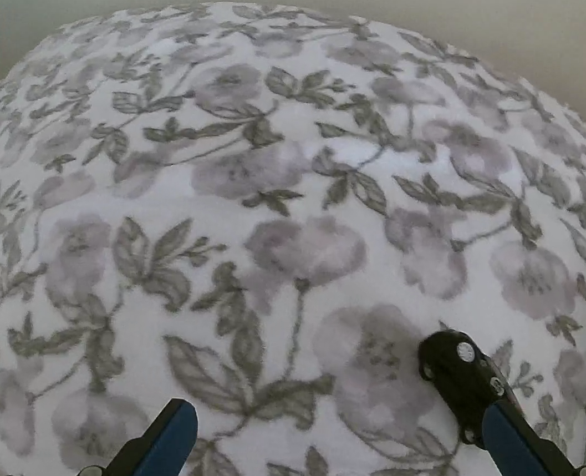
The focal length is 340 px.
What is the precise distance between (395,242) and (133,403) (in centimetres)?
18.0

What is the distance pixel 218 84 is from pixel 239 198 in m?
0.136

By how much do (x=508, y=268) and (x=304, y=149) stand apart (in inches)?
6.16

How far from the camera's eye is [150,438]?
0.250 ft

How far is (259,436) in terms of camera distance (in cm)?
15.0

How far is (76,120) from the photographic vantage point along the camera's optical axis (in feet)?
0.906

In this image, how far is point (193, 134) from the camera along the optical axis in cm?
25.0

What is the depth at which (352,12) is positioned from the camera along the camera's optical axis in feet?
1.195

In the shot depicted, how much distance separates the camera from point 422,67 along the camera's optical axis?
0.298 m

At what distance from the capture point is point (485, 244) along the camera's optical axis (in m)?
0.200

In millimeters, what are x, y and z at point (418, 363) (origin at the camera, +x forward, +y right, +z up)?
(165, 68, -66)

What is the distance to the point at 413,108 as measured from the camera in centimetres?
26.1

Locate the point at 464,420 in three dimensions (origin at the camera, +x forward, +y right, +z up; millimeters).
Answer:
(143, 89, -93)

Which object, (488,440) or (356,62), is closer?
(488,440)

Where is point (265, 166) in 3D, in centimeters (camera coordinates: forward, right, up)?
(21.9, -1.8, 4.7)

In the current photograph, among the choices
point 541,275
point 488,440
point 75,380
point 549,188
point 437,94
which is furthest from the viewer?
point 437,94

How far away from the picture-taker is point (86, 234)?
0.208 m

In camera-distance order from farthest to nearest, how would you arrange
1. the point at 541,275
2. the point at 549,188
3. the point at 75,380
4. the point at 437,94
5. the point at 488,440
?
the point at 437,94 > the point at 549,188 > the point at 541,275 > the point at 75,380 > the point at 488,440

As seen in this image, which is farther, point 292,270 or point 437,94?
point 437,94

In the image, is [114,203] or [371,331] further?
[114,203]

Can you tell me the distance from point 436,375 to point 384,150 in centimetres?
15.0

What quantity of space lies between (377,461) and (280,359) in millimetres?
74

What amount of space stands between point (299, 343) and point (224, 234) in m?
0.079
